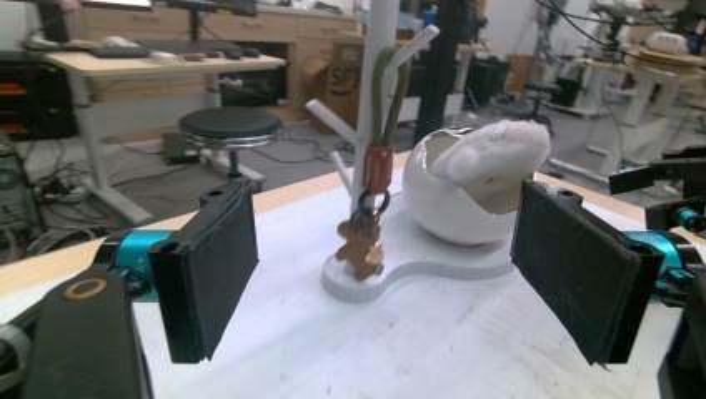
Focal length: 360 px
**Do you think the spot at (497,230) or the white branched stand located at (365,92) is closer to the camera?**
the white branched stand located at (365,92)

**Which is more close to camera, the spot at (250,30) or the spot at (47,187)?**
the spot at (47,187)

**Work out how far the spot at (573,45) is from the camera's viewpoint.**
4.00 m

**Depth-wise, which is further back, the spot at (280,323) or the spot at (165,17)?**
the spot at (165,17)

